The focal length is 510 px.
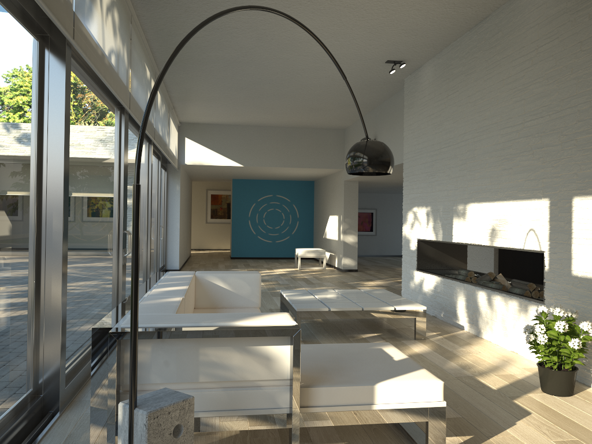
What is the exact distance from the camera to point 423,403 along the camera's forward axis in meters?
2.32

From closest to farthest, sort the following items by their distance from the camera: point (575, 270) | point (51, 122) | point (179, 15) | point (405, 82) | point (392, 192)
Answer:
1. point (51, 122)
2. point (575, 270)
3. point (179, 15)
4. point (405, 82)
5. point (392, 192)

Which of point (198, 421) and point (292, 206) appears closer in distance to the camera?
point (198, 421)

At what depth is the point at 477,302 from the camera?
496 centimetres

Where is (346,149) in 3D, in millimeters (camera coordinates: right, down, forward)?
(1059, -1396, 10851)

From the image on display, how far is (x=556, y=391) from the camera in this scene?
3.25 m

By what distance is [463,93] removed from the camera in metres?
5.32

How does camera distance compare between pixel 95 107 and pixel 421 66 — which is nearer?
pixel 95 107

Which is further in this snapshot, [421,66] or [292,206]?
[292,206]

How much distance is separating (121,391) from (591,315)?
302cm

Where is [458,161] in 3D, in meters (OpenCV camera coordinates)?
(1.71, -0.57, 5.39)

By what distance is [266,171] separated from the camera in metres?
11.9

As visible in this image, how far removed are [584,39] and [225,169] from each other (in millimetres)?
8648

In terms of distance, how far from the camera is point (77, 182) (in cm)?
330

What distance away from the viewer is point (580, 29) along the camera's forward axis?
3.61 metres

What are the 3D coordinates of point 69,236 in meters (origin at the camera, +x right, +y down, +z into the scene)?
(-1.39, 0.13, 3.14)

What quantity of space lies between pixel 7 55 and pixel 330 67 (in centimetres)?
466

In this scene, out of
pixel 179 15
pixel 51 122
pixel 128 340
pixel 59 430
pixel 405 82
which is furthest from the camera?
pixel 405 82

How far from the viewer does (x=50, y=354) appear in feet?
9.33

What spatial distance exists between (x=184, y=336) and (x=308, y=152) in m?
9.00

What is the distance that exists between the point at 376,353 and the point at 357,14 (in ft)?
11.0

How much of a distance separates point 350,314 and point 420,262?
217 cm

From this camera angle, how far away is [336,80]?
23.5 ft
